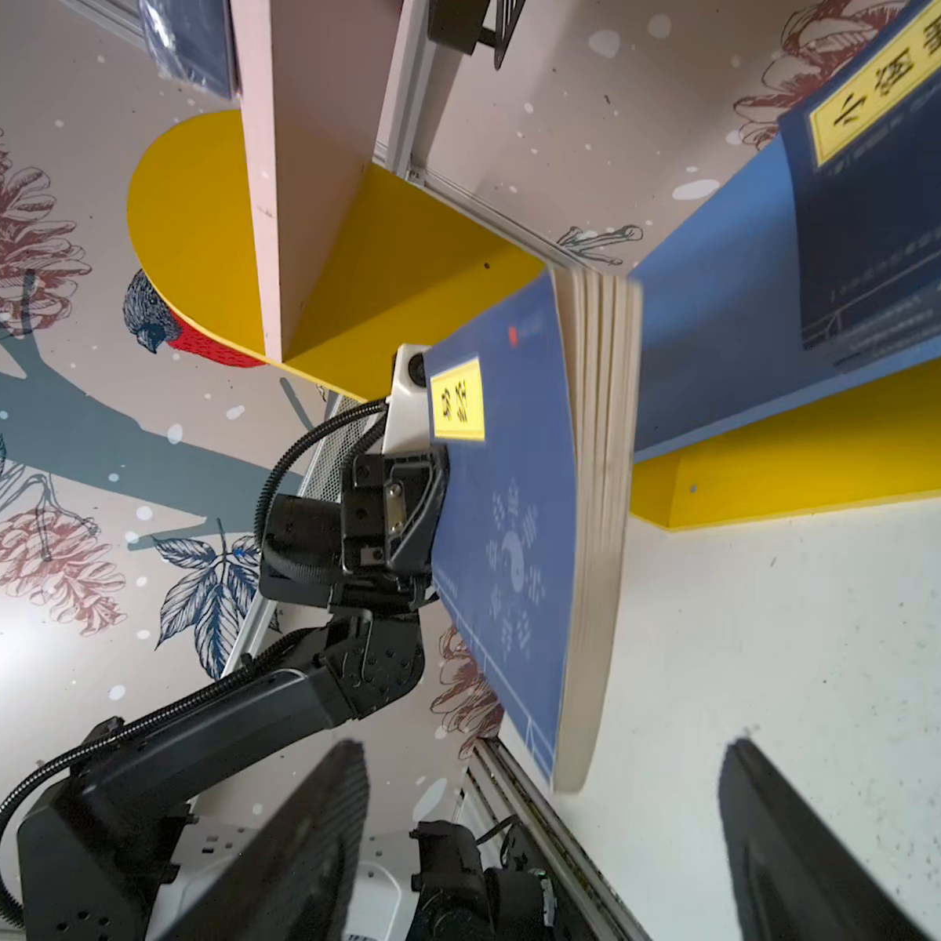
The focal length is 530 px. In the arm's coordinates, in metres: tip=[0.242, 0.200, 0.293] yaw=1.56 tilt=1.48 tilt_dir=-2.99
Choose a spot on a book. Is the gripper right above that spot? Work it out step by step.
Book: at (533, 377)
Going straight down, the gripper lands: right of the picture
Offset right in the picture ≈ 0.020 m, ignoring height (the point only appears left of the landing spot because of the viewpoint)
Offset up in the picture ≈ 0.088 m
Picture right, in the arm's axes = (cos(yaw), sin(yaw)) = (cos(1.56), sin(1.56)) = (0.011, 1.000)
Picture up, in the arm's axes = (-sin(yaw), cos(yaw)) = (-1.000, 0.011)
Move = offset right * picture right + offset up * picture up = 0.020 * (0.011, 1.000) + 0.088 * (-1.000, 0.011) = (-0.088, 0.021) m
Target = tip + move = (0.242, 0.200) + (-0.088, 0.021) = (0.154, 0.221) m
Distance to move = sqrt((-0.088)^2 + 0.021^2) = 0.090 m
Lined up (within 0.02 m)? 0.090 >= 0.02, so no
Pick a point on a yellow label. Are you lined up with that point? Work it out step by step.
Yellow label: at (460, 383)
Going straight down, the gripper lands: right of the picture
Offset right in the picture ≈ -0.033 m
Offset up in the picture ≈ 0.160 m
Picture right, in the arm's axes = (cos(yaw), sin(yaw)) = (cos(1.56), sin(1.56)) = (0.011, 1.000)
Picture up, in the arm's axes = (-sin(yaw), cos(yaw)) = (-1.000, 0.011)
Move = offset right * picture right + offset up * picture up = -0.033 * (0.011, 1.000) + 0.160 * (-1.000, 0.011) = (-0.160, -0.031) m
Target = tip + move = (0.242, 0.200) + (-0.160, -0.031) = (0.082, 0.169) m
Distance to move = sqrt((-0.160)^2 + (-0.031)^2) = 0.163 m
Lined up (within 0.02 m)? 0.163 >= 0.02, so no
